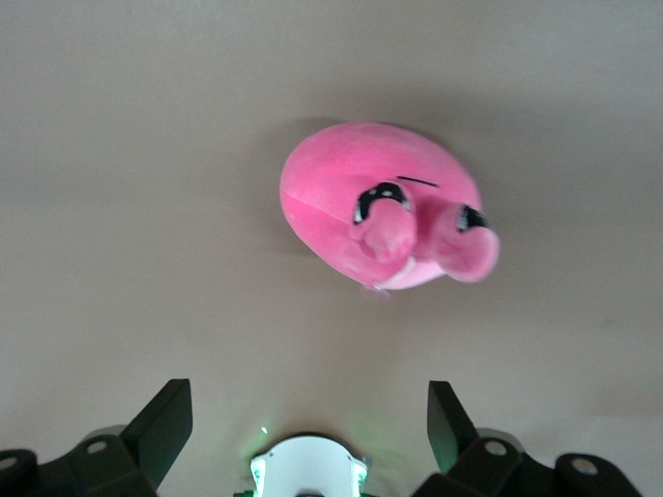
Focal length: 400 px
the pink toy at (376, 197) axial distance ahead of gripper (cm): 12
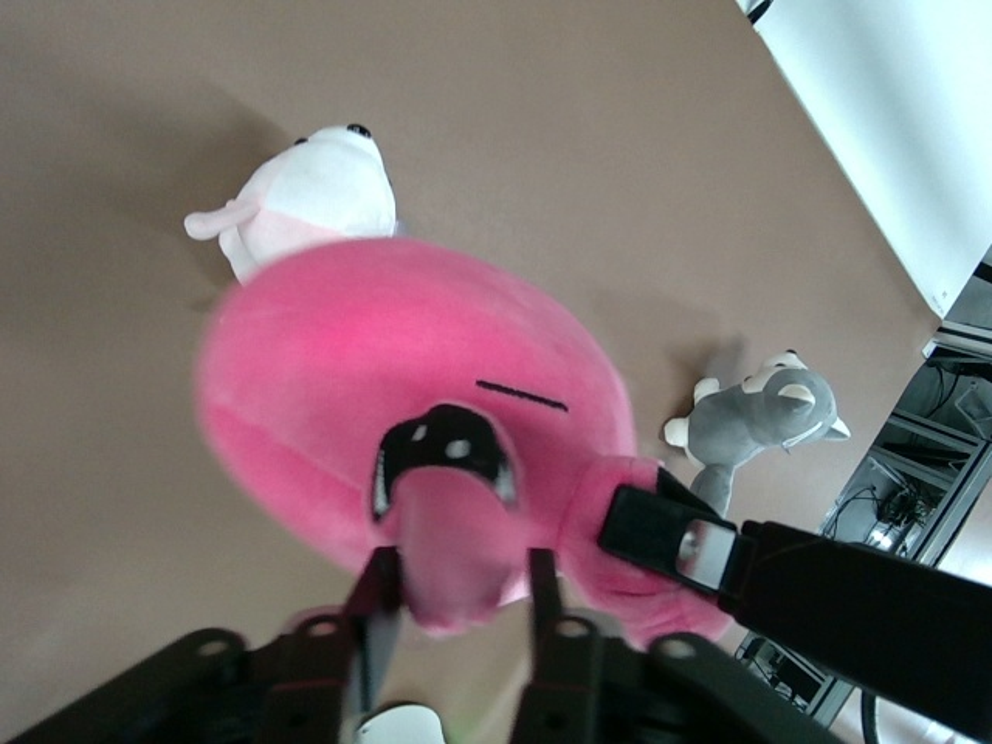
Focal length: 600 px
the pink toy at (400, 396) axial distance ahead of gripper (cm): 5
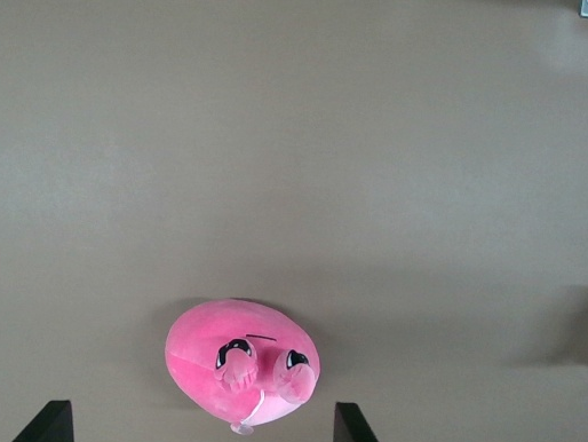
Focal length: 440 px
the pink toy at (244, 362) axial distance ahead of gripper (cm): 27
